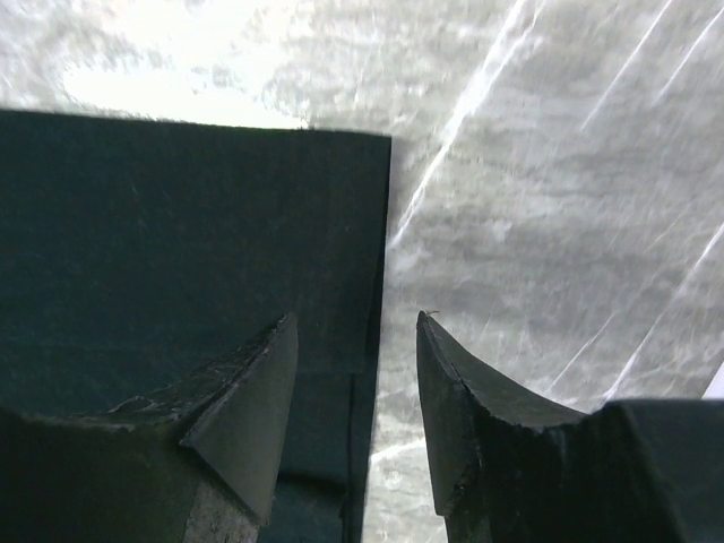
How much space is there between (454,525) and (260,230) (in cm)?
12.9

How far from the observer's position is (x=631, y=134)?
0.538 ft

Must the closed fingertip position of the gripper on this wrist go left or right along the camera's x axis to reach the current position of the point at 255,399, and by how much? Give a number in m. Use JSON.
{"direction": "left", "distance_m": 0.020}

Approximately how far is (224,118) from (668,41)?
0.164 metres

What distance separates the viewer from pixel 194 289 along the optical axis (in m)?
0.189

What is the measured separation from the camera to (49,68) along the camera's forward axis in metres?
0.171

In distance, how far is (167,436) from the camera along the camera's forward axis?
5.8 cm

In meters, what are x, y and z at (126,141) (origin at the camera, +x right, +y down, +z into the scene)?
(-0.096, -0.050, 0.173)

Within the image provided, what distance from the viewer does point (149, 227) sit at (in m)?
0.182

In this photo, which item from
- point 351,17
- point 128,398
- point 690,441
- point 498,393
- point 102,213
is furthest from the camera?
point 128,398

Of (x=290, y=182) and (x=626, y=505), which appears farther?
(x=290, y=182)

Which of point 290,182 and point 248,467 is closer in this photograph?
point 248,467

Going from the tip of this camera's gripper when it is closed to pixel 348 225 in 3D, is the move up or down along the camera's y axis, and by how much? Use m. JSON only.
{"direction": "up", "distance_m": 0.036}

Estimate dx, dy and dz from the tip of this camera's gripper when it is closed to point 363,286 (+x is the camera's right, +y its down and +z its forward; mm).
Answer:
(2, -11, 38)

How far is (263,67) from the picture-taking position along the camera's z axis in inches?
6.54

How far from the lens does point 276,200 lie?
17.6 centimetres

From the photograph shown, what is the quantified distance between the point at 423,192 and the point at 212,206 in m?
0.084

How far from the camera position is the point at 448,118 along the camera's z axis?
16.7 centimetres

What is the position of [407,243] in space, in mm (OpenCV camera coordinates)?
(15, -10, 182)

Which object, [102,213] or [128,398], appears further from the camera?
[128,398]

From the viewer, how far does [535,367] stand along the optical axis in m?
0.194

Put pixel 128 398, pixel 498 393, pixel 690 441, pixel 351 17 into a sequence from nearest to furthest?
pixel 690 441 → pixel 498 393 → pixel 351 17 → pixel 128 398

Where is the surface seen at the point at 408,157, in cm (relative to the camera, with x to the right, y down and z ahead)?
(1.5, -4.3, 17.2)

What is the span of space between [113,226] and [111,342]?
0.177 feet

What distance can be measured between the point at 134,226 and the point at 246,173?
0.053 metres

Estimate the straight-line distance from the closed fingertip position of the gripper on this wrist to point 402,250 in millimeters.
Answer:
46

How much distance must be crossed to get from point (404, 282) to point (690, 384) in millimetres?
133
